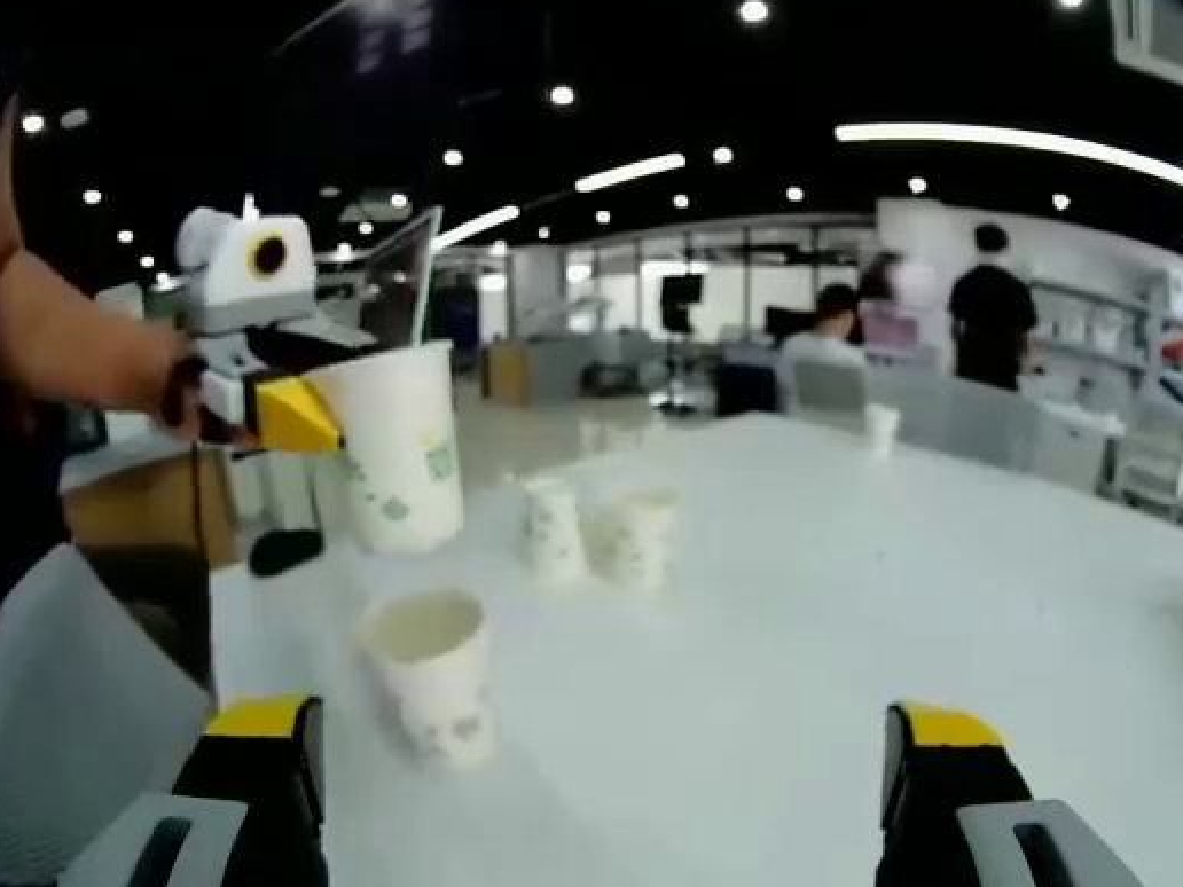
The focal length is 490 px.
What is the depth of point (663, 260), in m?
5.421
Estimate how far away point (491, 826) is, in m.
0.206
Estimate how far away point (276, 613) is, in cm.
38.0
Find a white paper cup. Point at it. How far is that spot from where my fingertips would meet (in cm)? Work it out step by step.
Where the fingertips would meet: pixel (639, 691), depth ≈ 12.8 cm
White paper cup: pixel (638, 530), depth ≈ 41.1 cm
Forward = object depth - fingertip depth = 41.1 - 12.8 = 28.3 cm
Right of the fingertips ≈ 2.2 cm
Down from the fingertips ≈ -2.4 cm
Straight-line distance = √(forward² + right² + down²) = √(28.3² + 2.2² + (-2.4)²) = 28.5 cm
